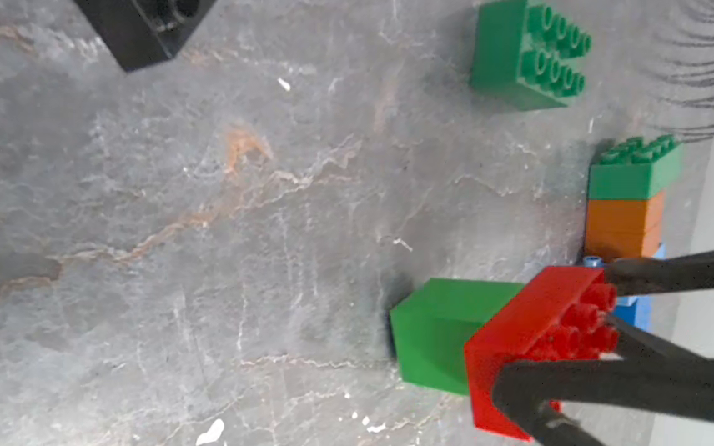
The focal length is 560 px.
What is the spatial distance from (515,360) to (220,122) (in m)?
0.115

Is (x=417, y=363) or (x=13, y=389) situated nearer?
(x=13, y=389)

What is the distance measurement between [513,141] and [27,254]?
0.259m

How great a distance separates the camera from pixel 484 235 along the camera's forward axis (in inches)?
12.21

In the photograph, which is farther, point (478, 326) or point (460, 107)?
point (460, 107)

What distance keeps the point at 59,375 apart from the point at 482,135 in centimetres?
22.6

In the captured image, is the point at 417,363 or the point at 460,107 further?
the point at 460,107

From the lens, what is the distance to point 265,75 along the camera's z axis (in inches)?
7.01

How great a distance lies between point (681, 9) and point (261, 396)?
1.538ft

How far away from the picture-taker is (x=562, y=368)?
185mm

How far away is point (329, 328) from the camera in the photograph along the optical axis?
21.3 cm

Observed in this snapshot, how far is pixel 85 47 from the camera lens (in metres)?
0.127

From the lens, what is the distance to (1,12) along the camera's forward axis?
0.110 metres

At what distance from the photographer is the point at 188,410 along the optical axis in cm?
15.7

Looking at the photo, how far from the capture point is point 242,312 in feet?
0.572

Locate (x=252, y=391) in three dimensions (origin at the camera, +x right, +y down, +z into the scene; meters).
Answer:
(-0.034, 0.052, 0.180)

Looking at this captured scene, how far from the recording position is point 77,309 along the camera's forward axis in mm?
126

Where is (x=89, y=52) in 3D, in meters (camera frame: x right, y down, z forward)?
(-0.062, -0.038, 0.128)

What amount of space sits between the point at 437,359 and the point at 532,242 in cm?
14.8

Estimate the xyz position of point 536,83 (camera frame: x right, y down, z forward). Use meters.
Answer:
(0.070, -0.052, 0.291)

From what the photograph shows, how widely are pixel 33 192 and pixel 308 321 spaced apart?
0.110 m

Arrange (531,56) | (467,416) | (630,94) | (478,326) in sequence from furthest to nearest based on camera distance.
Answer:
(630,94) → (467,416) → (531,56) → (478,326)

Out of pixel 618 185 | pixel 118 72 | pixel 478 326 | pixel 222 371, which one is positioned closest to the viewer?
pixel 118 72
